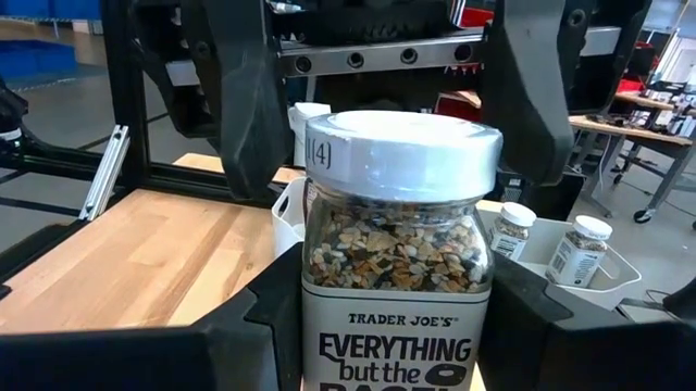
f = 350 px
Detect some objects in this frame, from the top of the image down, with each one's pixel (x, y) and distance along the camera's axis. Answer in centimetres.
1. blue plastic bin: [22, 58], 313.8 cm
2. wooden desk: [681, 149], 289.9 cm
3. white plastic bin: [288, 219], 51.3 cm
4. wooden desk: [153, 259], 44.2 cm
5. white plastic bin: [616, 279], 44.7 cm

